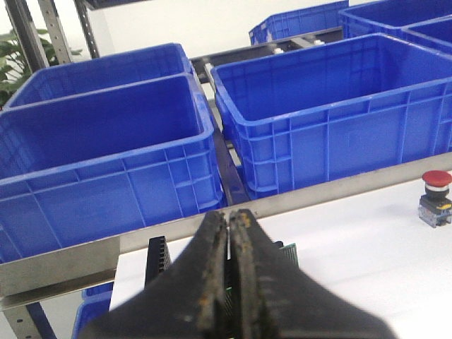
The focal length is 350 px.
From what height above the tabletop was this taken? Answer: 35.3 centimeters.
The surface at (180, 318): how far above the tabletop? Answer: 30.7 centimeters.
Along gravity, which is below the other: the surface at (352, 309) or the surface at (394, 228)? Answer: The surface at (394, 228).
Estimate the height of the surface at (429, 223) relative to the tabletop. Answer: 0.0 centimeters.
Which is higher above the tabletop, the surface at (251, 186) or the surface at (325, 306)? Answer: The surface at (325, 306).
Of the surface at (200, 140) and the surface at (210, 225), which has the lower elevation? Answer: The surface at (200, 140).
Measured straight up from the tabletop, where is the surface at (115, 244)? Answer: 2.0 centimeters.
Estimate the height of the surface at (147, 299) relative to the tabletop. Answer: 30.5 centimeters.
